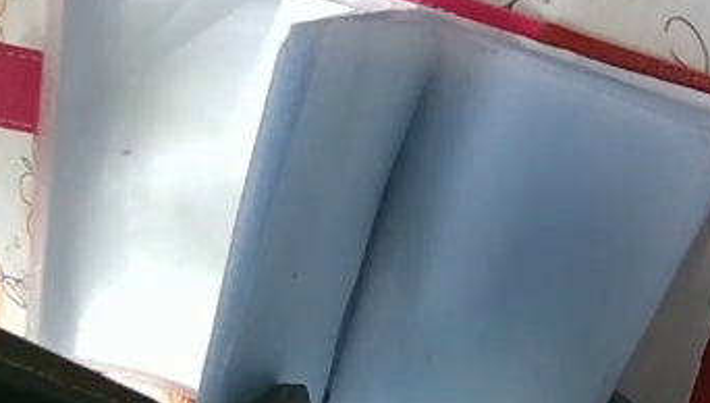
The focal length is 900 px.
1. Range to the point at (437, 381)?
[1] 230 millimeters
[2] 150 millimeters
2
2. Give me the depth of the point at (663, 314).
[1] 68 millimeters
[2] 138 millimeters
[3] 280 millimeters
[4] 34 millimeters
2
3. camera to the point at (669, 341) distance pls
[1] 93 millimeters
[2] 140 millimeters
2
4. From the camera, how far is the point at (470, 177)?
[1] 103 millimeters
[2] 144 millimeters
2
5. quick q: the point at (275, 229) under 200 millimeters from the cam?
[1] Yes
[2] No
1
